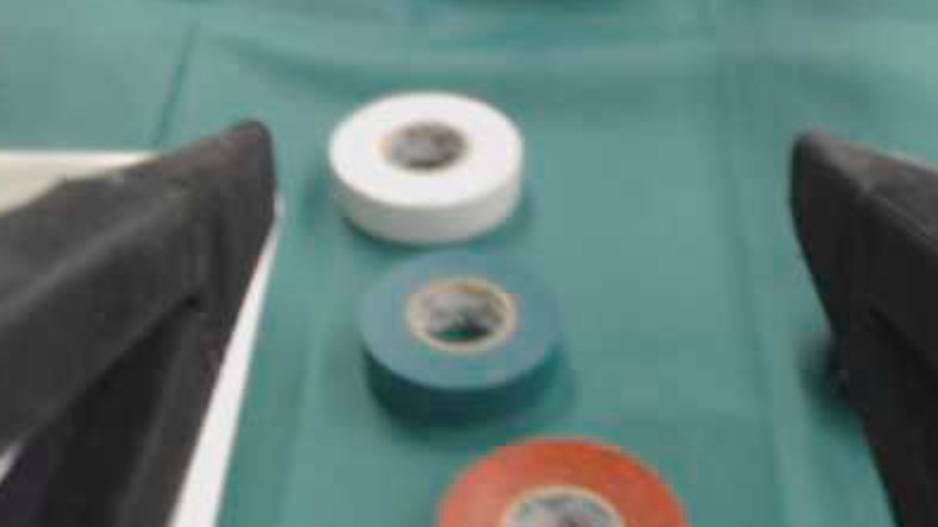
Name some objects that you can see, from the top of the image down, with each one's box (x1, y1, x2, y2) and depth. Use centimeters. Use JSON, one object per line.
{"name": "white tape roll", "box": [329, 93, 525, 246], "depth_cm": 62.9}
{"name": "teal tape roll", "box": [360, 250, 561, 422], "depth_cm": 54.7}

